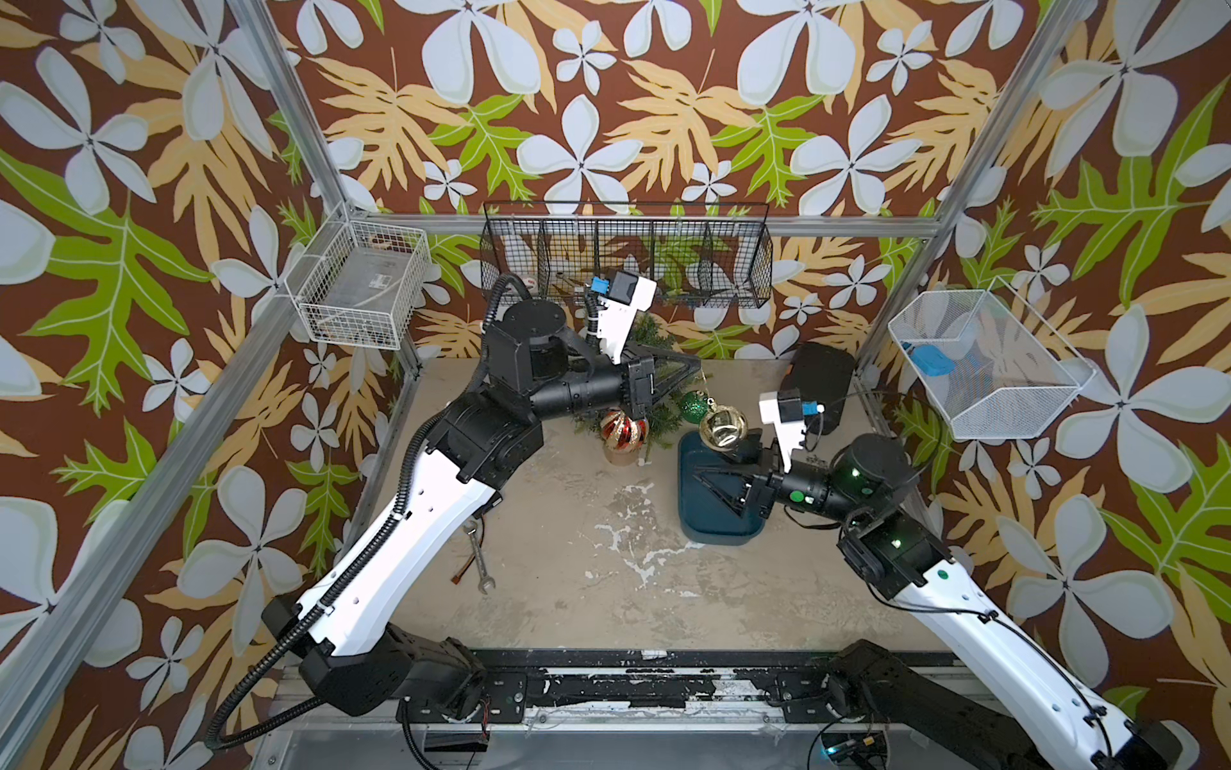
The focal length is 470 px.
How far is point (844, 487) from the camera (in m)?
0.52
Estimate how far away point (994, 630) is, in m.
0.45
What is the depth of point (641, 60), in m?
0.74
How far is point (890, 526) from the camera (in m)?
0.53
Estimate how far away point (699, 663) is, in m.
0.81
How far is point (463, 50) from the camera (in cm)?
73.6
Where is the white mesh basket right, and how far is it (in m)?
(1010, 377), 0.801 m
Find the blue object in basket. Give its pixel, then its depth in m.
(931, 358), 0.880 m
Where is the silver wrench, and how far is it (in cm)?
(470, 527), 94.1 cm
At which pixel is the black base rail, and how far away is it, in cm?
(664, 684), 77.4 cm
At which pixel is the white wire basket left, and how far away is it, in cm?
(362, 283), 87.4 cm
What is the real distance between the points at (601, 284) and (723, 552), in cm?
64.0
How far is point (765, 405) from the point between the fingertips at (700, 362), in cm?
9.4
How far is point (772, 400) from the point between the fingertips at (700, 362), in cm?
9.6
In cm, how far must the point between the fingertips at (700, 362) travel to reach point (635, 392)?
10.3
